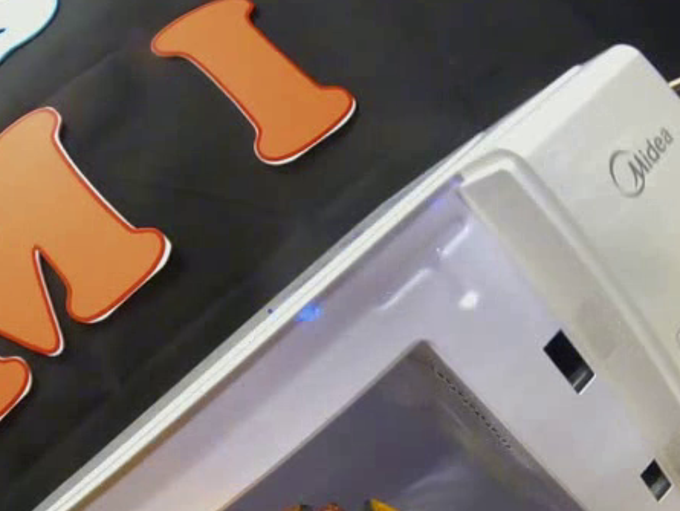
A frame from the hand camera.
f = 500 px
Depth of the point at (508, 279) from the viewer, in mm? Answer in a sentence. The camera is separated from the point at (508, 279) by 135 millimetres.
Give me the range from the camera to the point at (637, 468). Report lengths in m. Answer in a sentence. The point at (637, 468) lies at roughly 0.140 metres from the camera.
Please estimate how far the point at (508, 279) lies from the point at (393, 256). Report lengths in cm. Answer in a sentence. As the crow flies, the point at (508, 279) to the point at (393, 256) is 3.5 centimetres.
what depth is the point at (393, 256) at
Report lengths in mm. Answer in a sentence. Along the camera's viewing axis, the point at (393, 256) is 131 millimetres out.
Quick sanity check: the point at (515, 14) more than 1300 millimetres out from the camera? nope
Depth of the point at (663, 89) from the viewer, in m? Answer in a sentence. The point at (663, 89) appears at a camera distance of 0.125 metres.
